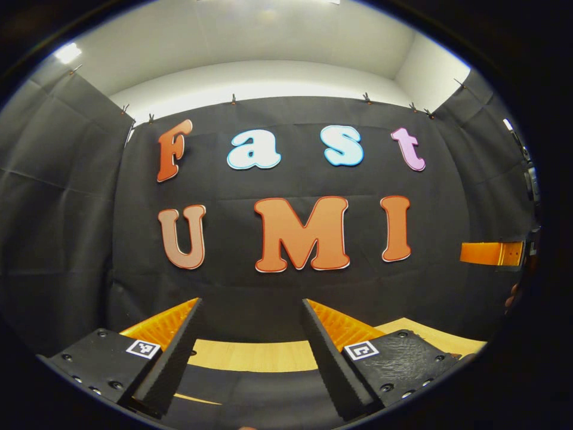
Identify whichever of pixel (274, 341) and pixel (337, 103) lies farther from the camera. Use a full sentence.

In terms of distance to the camera, between pixel (274, 341) and pixel (337, 103) the larger belongs to pixel (337, 103).

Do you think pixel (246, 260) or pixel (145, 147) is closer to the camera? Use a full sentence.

Of the two, pixel (246, 260) and pixel (145, 147), the one nearest the camera is pixel (246, 260).

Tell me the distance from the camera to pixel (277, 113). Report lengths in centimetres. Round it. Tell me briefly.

The depth at pixel (277, 113) is 83 cm.

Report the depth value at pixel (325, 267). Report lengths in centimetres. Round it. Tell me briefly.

From the lens, pixel (325, 267) is about 69 cm away.

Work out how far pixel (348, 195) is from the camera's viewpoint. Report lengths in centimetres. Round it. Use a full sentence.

The estimated depth of pixel (348, 195) from the camera is 73 cm.

